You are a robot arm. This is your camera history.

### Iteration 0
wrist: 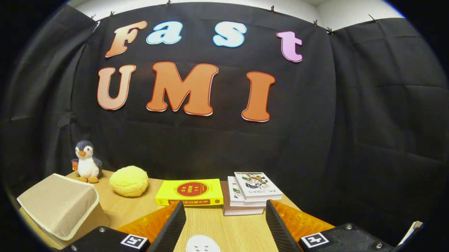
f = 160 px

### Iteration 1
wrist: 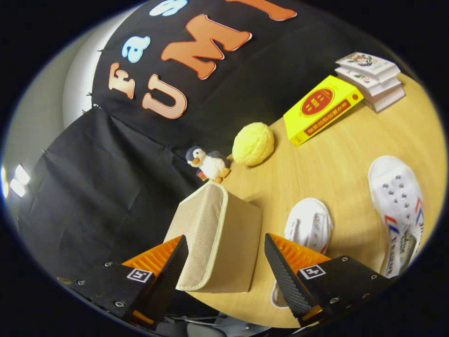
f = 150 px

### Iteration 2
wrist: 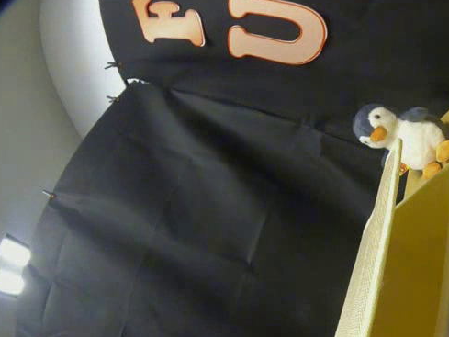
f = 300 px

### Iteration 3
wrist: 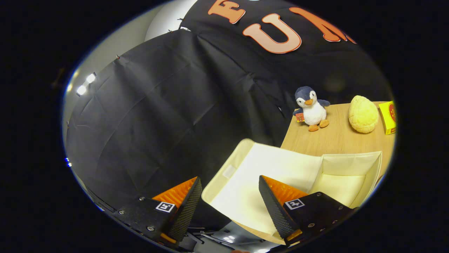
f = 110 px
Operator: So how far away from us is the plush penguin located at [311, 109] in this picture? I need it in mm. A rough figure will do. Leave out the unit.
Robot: 405
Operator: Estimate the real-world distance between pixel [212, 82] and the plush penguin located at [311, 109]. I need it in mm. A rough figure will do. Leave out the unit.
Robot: 655
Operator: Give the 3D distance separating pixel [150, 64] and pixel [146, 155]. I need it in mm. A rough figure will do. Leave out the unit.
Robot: 685
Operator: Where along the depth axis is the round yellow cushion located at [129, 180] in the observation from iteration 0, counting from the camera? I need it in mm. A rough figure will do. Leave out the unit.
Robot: 490
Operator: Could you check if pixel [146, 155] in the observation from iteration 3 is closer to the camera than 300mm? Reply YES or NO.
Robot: NO
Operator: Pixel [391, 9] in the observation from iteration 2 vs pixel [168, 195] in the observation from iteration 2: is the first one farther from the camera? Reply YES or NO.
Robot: NO
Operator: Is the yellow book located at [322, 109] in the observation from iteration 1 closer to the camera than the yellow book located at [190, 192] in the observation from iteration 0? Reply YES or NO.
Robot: YES
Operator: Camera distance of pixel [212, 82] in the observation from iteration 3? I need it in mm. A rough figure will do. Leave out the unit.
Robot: 742
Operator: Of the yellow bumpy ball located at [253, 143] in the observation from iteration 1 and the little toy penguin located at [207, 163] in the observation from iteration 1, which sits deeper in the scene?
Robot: little toy penguin
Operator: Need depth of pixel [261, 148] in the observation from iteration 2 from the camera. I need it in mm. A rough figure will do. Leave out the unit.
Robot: 1140
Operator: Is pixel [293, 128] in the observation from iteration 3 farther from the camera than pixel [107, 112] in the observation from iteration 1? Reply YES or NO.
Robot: NO
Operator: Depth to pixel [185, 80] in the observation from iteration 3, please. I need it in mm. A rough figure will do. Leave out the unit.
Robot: 651
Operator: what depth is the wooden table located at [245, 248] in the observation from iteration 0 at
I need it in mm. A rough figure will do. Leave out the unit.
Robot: 303
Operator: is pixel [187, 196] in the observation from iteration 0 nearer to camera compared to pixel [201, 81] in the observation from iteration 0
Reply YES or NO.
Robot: YES
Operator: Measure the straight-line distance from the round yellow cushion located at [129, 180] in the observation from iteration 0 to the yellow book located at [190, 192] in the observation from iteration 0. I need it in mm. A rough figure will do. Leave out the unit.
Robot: 243
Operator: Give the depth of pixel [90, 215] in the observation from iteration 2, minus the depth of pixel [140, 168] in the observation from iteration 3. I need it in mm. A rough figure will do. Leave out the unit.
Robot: 626
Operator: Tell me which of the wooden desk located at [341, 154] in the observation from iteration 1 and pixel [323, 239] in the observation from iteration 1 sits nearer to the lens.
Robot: pixel [323, 239] in the observation from iteration 1
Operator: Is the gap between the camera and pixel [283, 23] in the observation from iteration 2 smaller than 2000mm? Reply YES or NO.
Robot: YES
